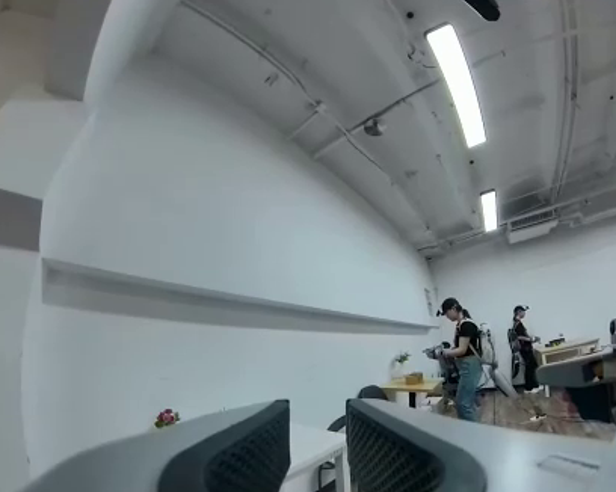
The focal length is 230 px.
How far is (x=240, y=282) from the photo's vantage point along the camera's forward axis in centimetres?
123.6

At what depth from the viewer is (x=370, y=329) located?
238.8cm

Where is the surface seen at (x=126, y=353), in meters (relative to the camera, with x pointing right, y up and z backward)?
(-0.843, -0.455, -0.808)

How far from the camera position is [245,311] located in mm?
1362

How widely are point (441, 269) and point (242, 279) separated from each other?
509.3 cm

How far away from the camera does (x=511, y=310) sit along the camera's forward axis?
11.734 feet

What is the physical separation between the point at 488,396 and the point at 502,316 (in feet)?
5.532

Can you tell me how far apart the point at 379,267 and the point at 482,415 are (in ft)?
8.718

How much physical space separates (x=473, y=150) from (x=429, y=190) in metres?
0.891

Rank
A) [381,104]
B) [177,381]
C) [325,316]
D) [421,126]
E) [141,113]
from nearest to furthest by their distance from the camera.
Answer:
[177,381] < [141,113] < [325,316] < [381,104] < [421,126]

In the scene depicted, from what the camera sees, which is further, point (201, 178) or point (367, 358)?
point (367, 358)

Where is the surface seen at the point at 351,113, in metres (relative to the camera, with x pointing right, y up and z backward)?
(0.421, 1.362, -2.212)

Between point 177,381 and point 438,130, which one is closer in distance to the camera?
point 177,381

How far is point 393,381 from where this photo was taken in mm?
2322

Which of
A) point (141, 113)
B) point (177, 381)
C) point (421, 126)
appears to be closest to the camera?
point (177, 381)

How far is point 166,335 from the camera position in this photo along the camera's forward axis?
0.978 metres

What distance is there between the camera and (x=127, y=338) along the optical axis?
0.842 metres

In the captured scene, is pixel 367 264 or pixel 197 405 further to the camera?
pixel 367 264

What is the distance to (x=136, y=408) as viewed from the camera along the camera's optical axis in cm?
72.9

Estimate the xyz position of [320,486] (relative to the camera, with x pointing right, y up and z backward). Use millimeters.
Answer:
(77, -1760, -1108)

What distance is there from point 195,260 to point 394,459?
3.921ft

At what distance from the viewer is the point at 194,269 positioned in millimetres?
1066

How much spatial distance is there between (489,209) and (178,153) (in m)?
3.753
